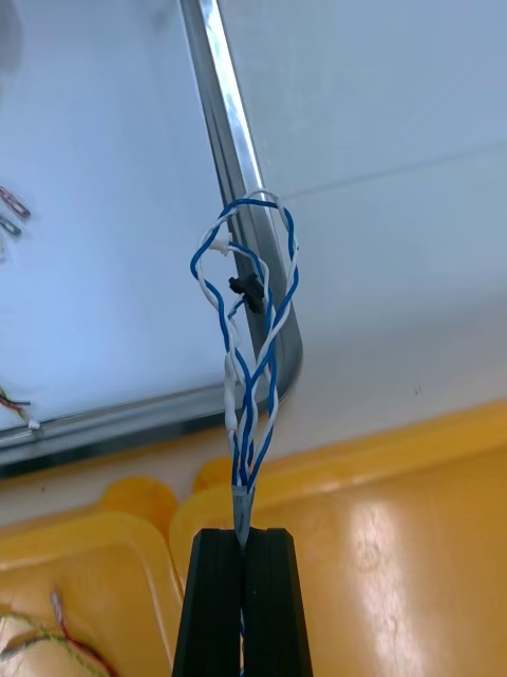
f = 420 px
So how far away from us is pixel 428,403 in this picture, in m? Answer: 0.270m.
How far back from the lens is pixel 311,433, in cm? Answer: 26.8cm.
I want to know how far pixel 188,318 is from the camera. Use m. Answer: 0.260m.
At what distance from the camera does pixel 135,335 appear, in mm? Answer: 260mm.
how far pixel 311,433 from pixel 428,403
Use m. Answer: 0.079m.
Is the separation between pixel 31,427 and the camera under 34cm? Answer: Yep.
